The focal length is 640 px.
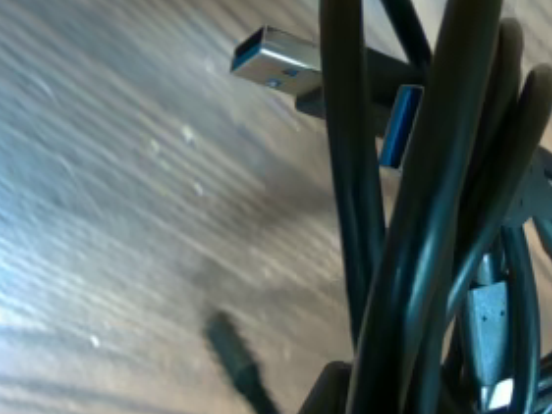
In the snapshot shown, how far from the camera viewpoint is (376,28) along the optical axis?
19.9cm

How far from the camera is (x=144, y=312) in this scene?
0.231 metres

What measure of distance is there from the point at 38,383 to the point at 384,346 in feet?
0.621

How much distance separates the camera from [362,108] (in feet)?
0.278

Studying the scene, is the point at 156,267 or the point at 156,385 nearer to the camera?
the point at 156,267

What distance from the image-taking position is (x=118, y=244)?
21.7cm

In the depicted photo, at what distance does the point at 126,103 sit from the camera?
19.5 centimetres

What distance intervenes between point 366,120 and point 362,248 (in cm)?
1.7

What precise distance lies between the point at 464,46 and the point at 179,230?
156mm

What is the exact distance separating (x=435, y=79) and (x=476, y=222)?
1.04 inches

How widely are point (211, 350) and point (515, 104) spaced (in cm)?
17.5

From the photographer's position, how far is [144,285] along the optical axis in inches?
8.89

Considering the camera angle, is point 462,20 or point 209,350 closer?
point 462,20

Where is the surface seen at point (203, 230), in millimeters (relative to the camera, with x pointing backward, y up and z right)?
(-220, -8, -23)

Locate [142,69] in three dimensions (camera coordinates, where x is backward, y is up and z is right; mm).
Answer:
(-192, 40, -37)

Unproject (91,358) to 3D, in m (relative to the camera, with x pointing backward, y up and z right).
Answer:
(-0.235, -0.051, -0.061)

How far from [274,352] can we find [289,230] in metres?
0.053

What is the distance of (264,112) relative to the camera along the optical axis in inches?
8.09

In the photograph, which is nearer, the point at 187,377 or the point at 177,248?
the point at 177,248

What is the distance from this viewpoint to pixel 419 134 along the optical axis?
0.074 meters

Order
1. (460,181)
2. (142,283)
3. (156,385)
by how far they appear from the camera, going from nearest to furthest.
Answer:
1. (460,181)
2. (142,283)
3. (156,385)

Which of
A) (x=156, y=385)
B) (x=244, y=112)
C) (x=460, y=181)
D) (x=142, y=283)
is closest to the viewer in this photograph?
(x=460, y=181)

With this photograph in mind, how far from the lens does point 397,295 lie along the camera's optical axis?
0.240 ft
